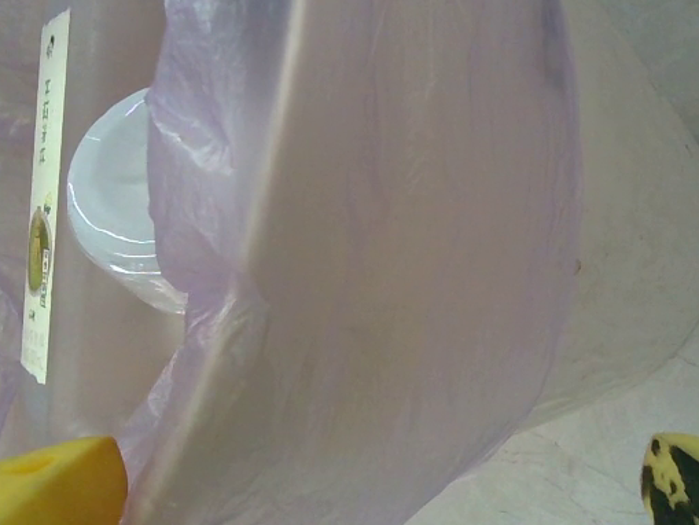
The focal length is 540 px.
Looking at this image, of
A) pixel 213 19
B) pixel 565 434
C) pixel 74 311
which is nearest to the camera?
pixel 213 19

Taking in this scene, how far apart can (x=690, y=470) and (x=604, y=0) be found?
35.1 cm

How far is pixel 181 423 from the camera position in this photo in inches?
2.79

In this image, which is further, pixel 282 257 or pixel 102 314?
pixel 102 314

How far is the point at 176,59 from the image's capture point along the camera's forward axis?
7.1 cm

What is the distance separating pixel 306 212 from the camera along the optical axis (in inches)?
2.78

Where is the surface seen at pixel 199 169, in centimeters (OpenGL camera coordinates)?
(-1.9, 1.2, -7.0)

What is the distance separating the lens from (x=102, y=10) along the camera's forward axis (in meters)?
0.18

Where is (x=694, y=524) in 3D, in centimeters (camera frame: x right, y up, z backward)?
(5.1, -3.9, -7.7)

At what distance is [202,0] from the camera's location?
6.7 centimetres

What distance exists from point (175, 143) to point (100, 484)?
0.06 meters

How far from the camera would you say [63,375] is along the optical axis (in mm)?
174

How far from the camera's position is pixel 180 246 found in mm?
75

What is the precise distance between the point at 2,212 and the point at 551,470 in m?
0.34

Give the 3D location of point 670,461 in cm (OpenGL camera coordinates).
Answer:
(5.1, -3.1, -8.3)

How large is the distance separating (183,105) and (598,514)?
1.121ft

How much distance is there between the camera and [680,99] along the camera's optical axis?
0.30 m

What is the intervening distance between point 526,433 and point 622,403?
2.69 inches

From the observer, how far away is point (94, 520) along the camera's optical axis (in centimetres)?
8.6

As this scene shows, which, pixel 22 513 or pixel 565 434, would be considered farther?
pixel 565 434

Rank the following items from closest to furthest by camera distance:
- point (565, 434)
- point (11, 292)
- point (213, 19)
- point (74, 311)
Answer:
point (213, 19) → point (74, 311) → point (11, 292) → point (565, 434)

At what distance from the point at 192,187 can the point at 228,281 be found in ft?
0.04

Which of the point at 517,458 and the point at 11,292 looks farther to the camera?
the point at 517,458
